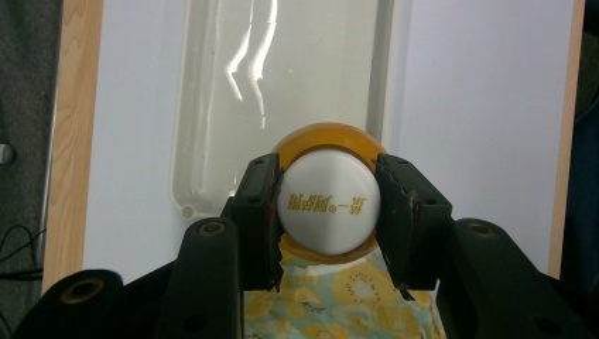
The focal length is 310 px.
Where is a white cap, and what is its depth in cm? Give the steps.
Pixel: (329, 195)
Opposite edges: (316, 252), (342, 151)
Span in pixels = √((342 - 316)² + (252 - 151)²) = 104 px
Real span ≈ 3.2 cm
Distance = focal length · real span / span in pixels = 310 · 3.2 / 104 = 9.5 cm
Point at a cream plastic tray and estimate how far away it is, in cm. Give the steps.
Pixel: (283, 71)
Opposite edges: (178, 109), (382, 109)
Span in pixels = 382 - 178 = 204 px
Real span ≈ 20.6 cm
Distance = focal length · real span / span in pixels = 310 · 20.6 / 204 = 31.3 cm
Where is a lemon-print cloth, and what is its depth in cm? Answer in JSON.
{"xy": [338, 300], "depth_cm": 23.8}
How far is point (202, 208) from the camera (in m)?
0.316
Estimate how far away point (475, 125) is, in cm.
29.6
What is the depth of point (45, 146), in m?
1.105
